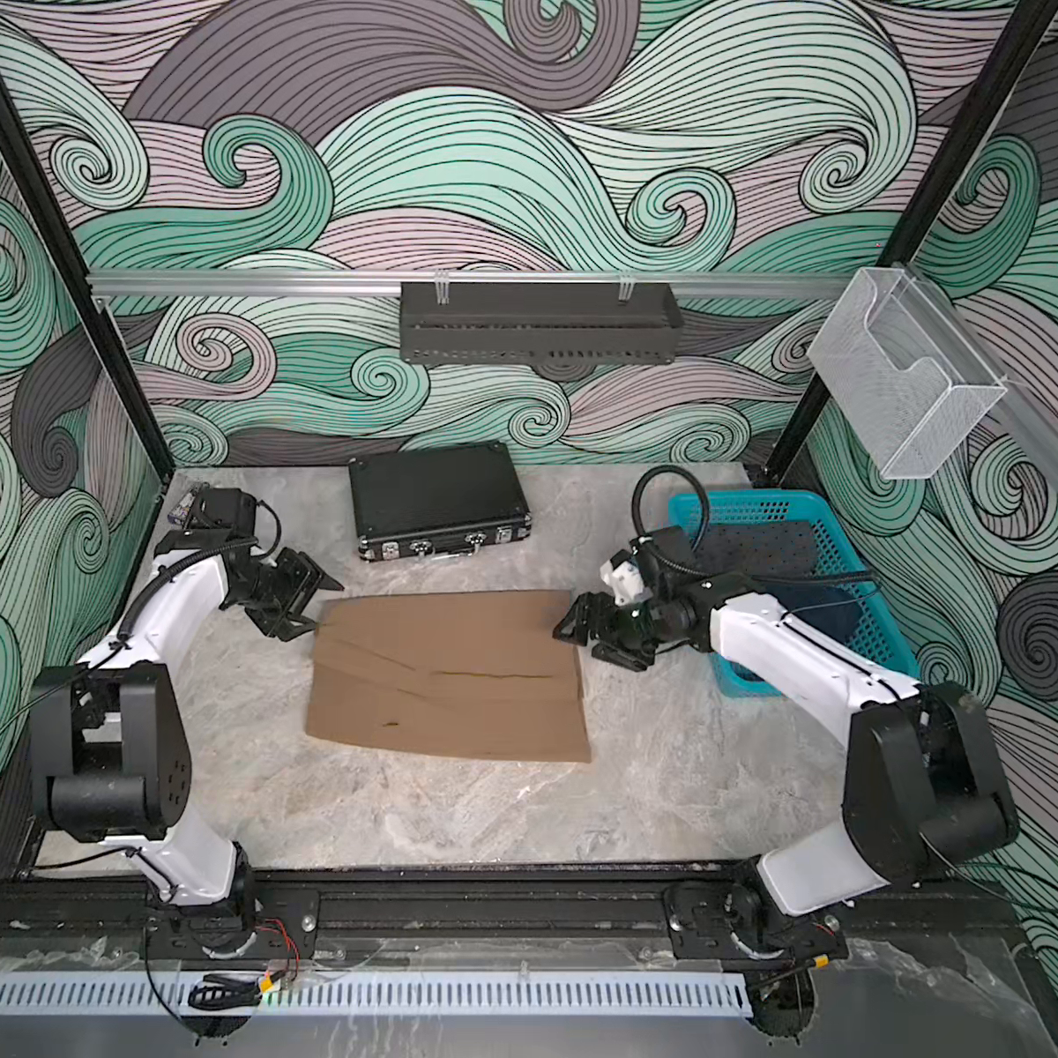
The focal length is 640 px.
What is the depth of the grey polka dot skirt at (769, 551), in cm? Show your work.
Endpoints: (721, 551), (817, 551)
Actual size: about 14.9 cm
Size in pixels = 817 - 721 = 96 px
Distance = focal length * actual size / size in pixels = 640 * 14.9 / 96 = 99.3 cm
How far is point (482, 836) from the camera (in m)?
0.821
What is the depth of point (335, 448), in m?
1.242
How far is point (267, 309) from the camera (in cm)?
103.0
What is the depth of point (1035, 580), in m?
0.743
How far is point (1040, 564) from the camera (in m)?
0.732
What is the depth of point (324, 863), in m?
0.800
